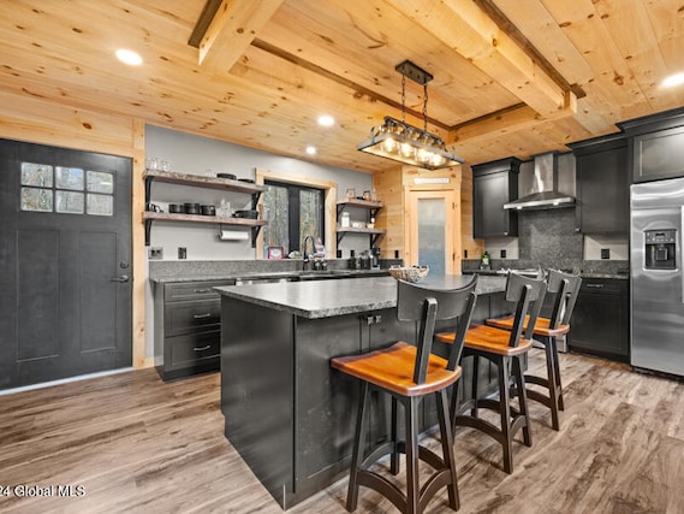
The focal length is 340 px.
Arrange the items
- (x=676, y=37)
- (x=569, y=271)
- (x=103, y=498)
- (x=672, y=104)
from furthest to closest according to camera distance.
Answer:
(x=569, y=271), (x=672, y=104), (x=676, y=37), (x=103, y=498)

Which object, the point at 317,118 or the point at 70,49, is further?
the point at 317,118

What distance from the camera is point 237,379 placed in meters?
2.08

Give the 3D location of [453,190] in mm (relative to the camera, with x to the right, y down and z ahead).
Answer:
(1676, -988, 5110)

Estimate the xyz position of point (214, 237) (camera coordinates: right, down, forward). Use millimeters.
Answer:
(-1518, -230, 4158)

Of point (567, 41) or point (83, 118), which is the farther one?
point (83, 118)

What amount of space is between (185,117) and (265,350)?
284cm

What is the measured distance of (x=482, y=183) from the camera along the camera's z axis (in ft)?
17.3

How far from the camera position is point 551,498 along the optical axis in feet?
5.39

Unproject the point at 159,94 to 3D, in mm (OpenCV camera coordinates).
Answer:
(-1580, -1407, 3027)

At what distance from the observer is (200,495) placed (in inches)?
67.3

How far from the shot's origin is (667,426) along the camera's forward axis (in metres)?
2.31

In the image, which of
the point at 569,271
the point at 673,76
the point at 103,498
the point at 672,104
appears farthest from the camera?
the point at 569,271

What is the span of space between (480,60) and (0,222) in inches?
157

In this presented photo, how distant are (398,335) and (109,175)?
3.28 metres

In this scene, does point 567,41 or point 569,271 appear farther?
point 569,271

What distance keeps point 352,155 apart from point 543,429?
12.4ft

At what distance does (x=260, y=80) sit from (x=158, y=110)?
4.37ft

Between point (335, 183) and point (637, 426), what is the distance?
14.2 feet

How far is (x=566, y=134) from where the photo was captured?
396 centimetres

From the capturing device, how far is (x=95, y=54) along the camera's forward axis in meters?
2.43

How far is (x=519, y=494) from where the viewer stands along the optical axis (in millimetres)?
1681

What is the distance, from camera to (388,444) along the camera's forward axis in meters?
1.78
